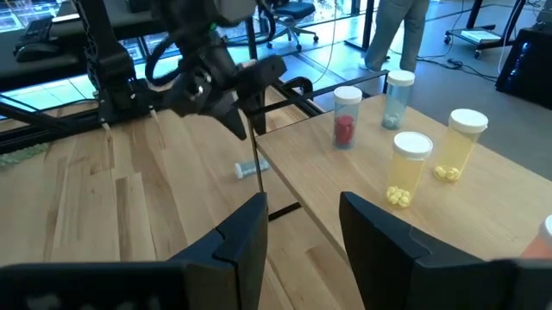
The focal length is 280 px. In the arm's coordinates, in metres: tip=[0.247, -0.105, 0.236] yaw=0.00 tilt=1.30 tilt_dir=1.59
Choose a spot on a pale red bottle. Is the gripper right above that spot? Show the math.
Pale red bottle: pixel (539, 249)
Where the gripper would land: below the picture
Gap right in the picture ≈ 0.121 m
Gap up in the picture ≈ 0.012 m
Picture right, in the arm's axes = (cos(yaw), sin(yaw)) = (cos(0.00), sin(0.00)) = (1.000, 0.000)
Picture up, in the arm's axes = (-sin(yaw), cos(yaw)) = (0.000, 1.000)
Move = gap right × picture right + gap up × picture up = 0.121 × (1.000, 0.000) + 0.012 × (0.000, 1.000) = (0.121, 0.012) m
New position = tip + move = (0.247, -0.105) + (0.121, 0.012) = (0.368, -0.093) m
Distance to move = √(0.121² + 0.012²) = 0.122 m
Lined up (within 0.02 m)? 0.122 ≥ 0.02, so no
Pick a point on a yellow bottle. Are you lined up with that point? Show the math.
Yellow bottle: pixel (468, 121)
Where the gripper would land: below the picture
Gap right in the picture ≈ 0.132 m
Gap up in the picture ≈ 0.114 m
Picture right, in the arm's axes = (cos(yaw), sin(yaw)) = (cos(0.00), sin(0.00)) = (1.000, 0.000)
Picture up, in the arm's axes = (-sin(yaw), cos(yaw)) = (0.000, 1.000)
Move = gap right × picture right + gap up × picture up = 0.132 × (1.000, 0.000) + 0.114 × (0.000, 1.000) = (0.132, 0.114) m
New position = tip + move = (0.247, -0.105) + (0.132, 0.114) = (0.379, 0.009) m
Distance to move = √(0.132² + 0.114²) = 0.174 m
Lined up (within 0.02 m)? 0.174 ≥ 0.02, so no
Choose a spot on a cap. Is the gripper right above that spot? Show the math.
Cap: pixel (412, 145)
Where the gripper would land: below the picture
Gap right in the picture ≈ 0.079 m
Gap up in the picture ≈ 0.087 m
Picture right, in the arm's axes = (cos(yaw), sin(yaw)) = (cos(0.00), sin(0.00)) = (1.000, 0.000)
Picture up, in the arm's axes = (-sin(yaw), cos(yaw)) = (0.000, 1.000)
Move = gap right × picture right + gap up × picture up = 0.079 × (1.000, 0.000) + 0.087 × (0.000, 1.000) = (0.079, 0.087) m
New position = tip + move = (0.247, -0.105) + (0.079, 0.087) = (0.326, -0.018) m
Distance to move = √(0.079² + 0.087²) = 0.118 m
Lined up (within 0.02 m)? 0.118 ≥ 0.02, so no
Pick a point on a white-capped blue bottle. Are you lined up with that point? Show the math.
White-capped blue bottle: pixel (401, 77)
Where the gripper would land: below the picture
Gap right in the picture ≈ 0.107 m
Gap up in the picture ≈ 0.199 m
Picture right, in the arm's axes = (cos(yaw), sin(yaw)) = (cos(0.00), sin(0.00)) = (1.000, 0.000)
Picture up, in the arm's axes = (-sin(yaw), cos(yaw)) = (0.000, 1.000)
Move = gap right × picture right + gap up × picture up = 0.107 × (1.000, 0.000) + 0.199 × (0.000, 1.000) = (0.107, 0.199) m
New position = tip + move = (0.247, -0.105) + (0.107, 0.199) = (0.354, 0.094) m
Distance to move = √(0.107² + 0.199²) = 0.226 m
Lined up (within 0.02 m)? 0.226 ≥ 0.02, so no
